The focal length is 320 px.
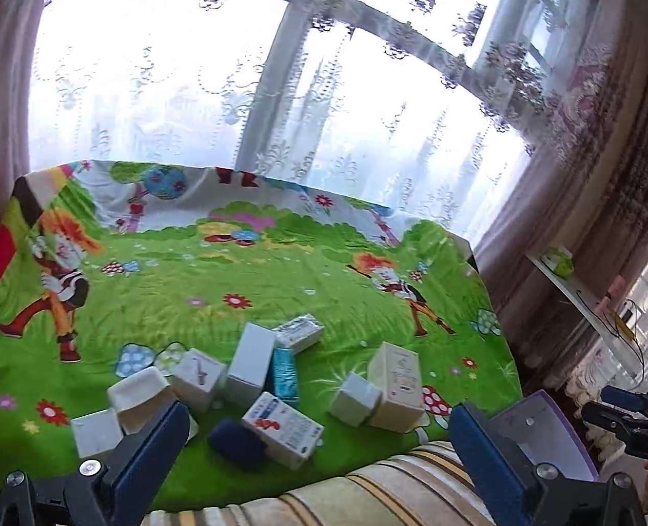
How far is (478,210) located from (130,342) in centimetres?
119.1

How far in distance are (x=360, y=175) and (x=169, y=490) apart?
844 millimetres

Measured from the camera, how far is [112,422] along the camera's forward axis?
196 mm

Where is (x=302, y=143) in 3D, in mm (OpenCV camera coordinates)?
(-53, -309, 770)

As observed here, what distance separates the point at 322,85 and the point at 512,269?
3.219 feet

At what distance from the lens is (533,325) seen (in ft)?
5.148

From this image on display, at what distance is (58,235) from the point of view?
0.342 meters

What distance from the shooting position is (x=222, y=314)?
400 mm

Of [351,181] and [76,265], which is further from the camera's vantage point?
[351,181]

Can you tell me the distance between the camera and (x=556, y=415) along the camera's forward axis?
0.451 m

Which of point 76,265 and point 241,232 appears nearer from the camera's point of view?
point 76,265

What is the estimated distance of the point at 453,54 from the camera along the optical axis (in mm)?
726

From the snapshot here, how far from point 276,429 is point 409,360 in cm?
19.5

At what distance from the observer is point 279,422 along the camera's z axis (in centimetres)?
25.4

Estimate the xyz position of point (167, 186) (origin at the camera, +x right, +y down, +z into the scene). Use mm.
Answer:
(-327, -171, 598)

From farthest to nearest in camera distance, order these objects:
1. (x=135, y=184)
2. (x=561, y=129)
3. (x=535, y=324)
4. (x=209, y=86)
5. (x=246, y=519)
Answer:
(x=535, y=324) > (x=561, y=129) > (x=209, y=86) > (x=135, y=184) > (x=246, y=519)

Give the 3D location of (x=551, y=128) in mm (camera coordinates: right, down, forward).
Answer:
(837, -539, 880)

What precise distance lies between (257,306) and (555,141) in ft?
3.800

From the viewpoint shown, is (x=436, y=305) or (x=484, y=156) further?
(x=484, y=156)

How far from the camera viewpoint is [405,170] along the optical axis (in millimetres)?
924

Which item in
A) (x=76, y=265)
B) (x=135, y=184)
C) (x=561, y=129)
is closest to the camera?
(x=76, y=265)

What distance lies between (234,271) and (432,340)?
0.353 m

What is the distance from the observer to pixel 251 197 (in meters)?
0.701
